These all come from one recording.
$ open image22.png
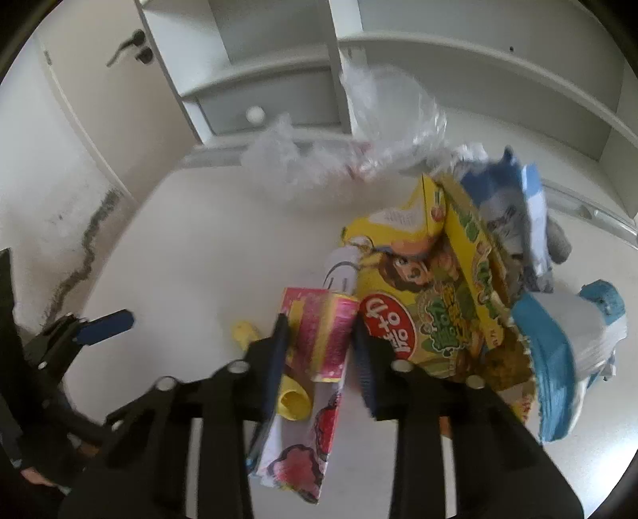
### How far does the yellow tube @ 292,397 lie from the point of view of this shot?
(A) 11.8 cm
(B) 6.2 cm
(A)

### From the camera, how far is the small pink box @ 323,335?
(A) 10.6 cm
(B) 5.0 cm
(A)

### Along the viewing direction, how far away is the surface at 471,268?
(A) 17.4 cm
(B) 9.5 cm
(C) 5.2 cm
(B)

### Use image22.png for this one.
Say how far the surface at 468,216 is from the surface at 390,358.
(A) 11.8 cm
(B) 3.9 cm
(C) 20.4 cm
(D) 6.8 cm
(D)

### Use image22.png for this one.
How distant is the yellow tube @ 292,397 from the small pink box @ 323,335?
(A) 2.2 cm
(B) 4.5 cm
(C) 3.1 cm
(B)

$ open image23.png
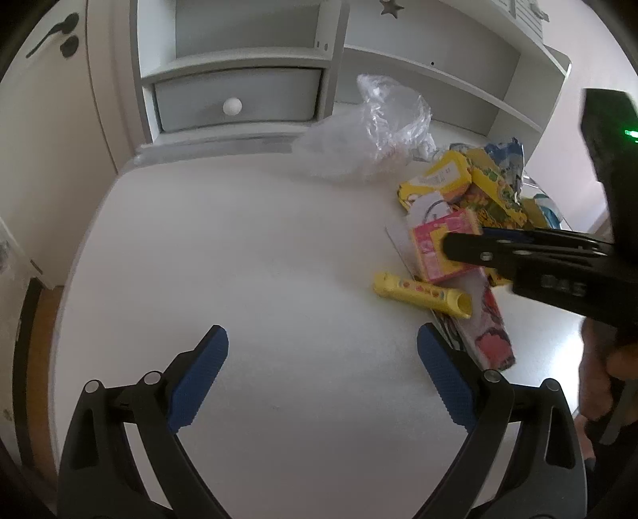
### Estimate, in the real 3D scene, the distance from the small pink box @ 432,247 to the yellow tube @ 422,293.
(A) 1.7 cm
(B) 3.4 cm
(B)

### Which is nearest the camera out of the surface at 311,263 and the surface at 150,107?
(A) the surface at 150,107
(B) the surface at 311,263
(B)

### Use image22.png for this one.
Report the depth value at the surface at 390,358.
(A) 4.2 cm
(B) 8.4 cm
(B)

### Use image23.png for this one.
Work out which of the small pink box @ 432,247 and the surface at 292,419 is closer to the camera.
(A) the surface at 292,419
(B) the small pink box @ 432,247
(A)

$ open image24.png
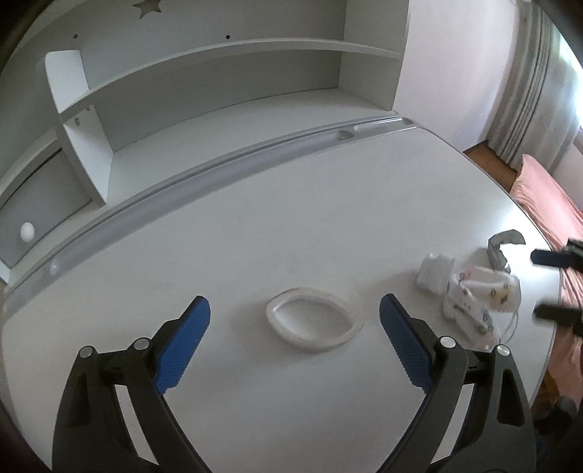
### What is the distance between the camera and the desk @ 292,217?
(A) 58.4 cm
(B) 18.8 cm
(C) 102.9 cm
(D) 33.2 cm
(B)

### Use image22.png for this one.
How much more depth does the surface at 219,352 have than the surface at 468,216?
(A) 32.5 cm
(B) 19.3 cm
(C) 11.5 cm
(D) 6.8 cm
(D)

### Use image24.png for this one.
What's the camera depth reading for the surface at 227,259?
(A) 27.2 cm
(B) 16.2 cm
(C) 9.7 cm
(B)

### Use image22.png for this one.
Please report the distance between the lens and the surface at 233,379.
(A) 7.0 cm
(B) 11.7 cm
(A)

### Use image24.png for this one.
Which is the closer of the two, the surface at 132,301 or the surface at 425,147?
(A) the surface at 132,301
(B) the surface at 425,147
(A)

